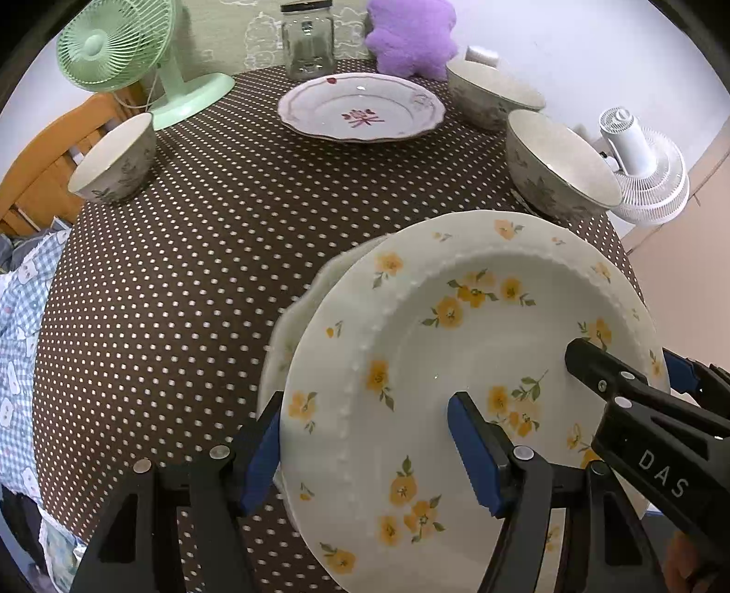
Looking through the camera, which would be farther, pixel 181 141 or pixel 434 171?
pixel 181 141

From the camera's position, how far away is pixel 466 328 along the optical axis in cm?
12.7

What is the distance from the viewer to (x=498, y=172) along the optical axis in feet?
0.829

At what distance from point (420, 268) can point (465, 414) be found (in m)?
0.061

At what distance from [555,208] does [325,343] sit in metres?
0.209

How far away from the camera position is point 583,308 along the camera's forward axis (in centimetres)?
11.7

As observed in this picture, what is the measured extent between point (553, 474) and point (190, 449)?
19.5 centimetres

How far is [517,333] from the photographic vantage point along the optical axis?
0.419 feet

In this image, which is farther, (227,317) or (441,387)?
(227,317)

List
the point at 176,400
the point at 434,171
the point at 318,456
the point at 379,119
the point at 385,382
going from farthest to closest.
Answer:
1. the point at 379,119
2. the point at 434,171
3. the point at 176,400
4. the point at 385,382
5. the point at 318,456

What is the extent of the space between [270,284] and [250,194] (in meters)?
0.096

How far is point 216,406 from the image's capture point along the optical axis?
0.153m

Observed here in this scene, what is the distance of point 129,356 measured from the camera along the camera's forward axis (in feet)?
0.535

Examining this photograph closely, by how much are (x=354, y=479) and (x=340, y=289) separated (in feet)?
0.242

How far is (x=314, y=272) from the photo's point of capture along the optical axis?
0.194m

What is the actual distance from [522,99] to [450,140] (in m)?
0.131

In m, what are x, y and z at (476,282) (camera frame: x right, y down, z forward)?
(0.051, -0.007, 0.124)

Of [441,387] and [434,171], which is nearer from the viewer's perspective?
[441,387]

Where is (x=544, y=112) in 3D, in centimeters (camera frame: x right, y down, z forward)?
(41.9, -45.1, 47.2)

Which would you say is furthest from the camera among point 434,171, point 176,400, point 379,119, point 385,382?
point 379,119

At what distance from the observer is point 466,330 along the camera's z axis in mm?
127

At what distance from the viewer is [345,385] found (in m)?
0.100

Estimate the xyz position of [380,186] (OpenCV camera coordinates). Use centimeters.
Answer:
(1.3, -9.5, 23.1)
